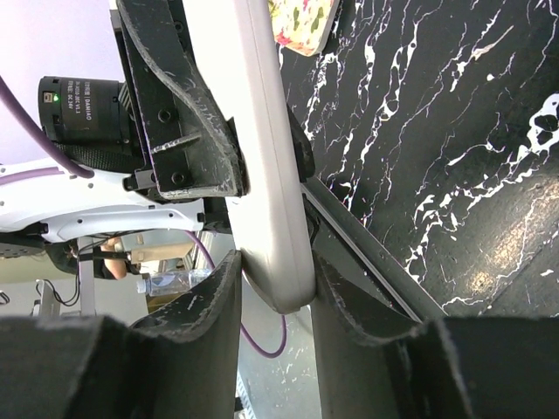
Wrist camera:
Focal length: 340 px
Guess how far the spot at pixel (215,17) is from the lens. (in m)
About 0.105 m from the camera.
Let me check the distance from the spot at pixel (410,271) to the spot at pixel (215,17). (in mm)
Straight line: 322 mm.
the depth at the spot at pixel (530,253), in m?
About 0.261 m.
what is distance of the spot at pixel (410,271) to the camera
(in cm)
36.0 cm or so.
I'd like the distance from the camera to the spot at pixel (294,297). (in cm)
Somewhere near 11.2 cm.
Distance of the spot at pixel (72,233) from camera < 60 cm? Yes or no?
Yes
